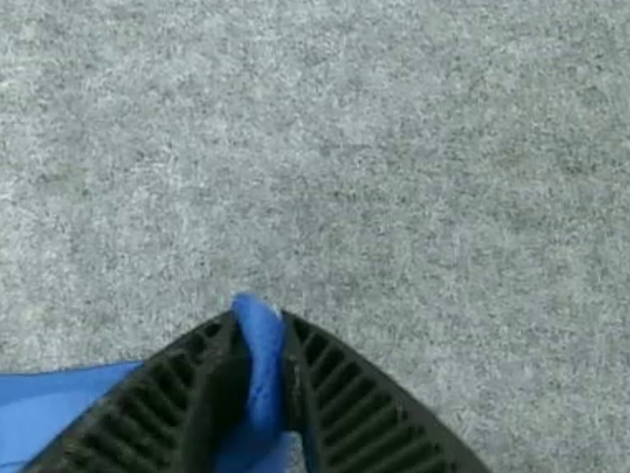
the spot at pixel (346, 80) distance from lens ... 29.5 centimeters
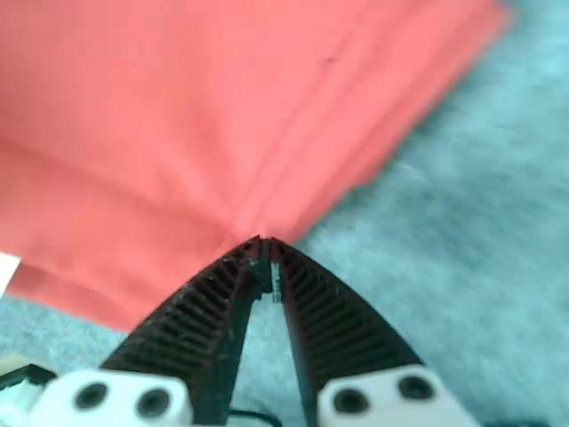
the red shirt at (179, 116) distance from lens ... 13.1 centimeters
